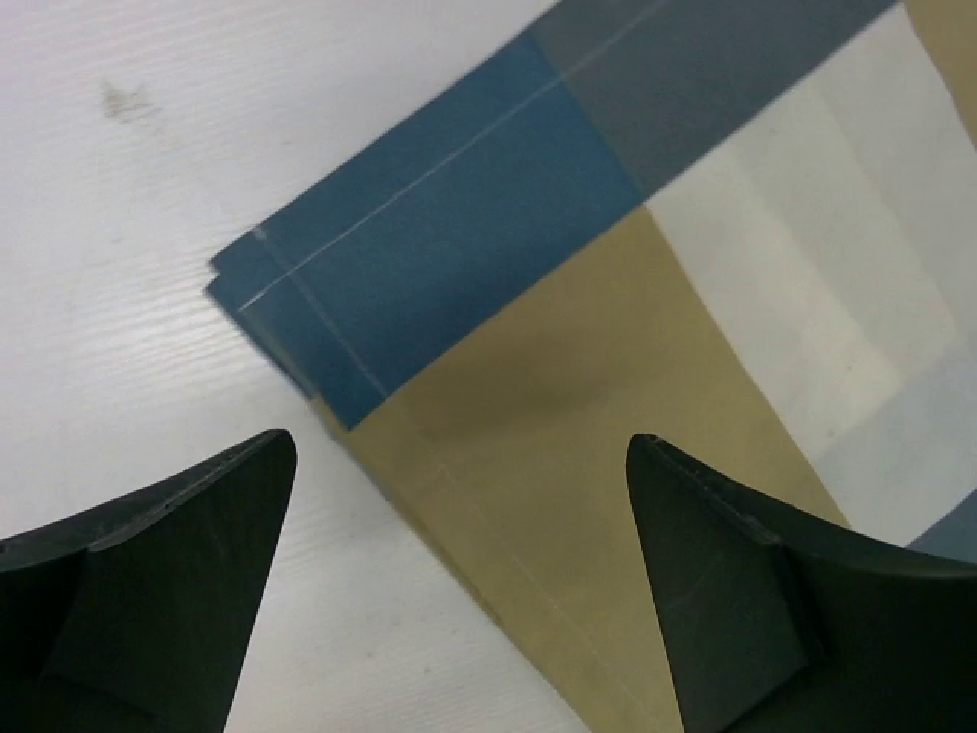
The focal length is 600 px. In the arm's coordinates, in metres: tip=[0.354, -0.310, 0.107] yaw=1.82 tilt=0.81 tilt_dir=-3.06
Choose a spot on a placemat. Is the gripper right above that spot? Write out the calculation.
Placemat: pixel (612, 351)
Where the gripper would land: (430, 402)
Offset right in the picture ≈ 0.072 m
Offset up in the picture ≈ 0.020 m
Picture right, in the arm's axes = (cos(yaw), sin(yaw)) = (cos(1.82), sin(1.82)) = (-0.247, 0.969)
Picture up, in the arm's axes = (-sin(yaw), cos(yaw)) = (-0.969, -0.247)
Move = offset right × picture right + offset up × picture up = 0.072 × (-0.247, 0.969) + 0.020 × (-0.969, -0.247) = (-0.037, 0.065) m
Goal = tip + move = (0.354, -0.310) + (-0.037, 0.065) = (0.317, -0.245) m
Distance to move = √((-0.037)² + 0.065²) = 0.075 m
Lined up (within 0.02 m)? 0.075 ≥ 0.02, so no
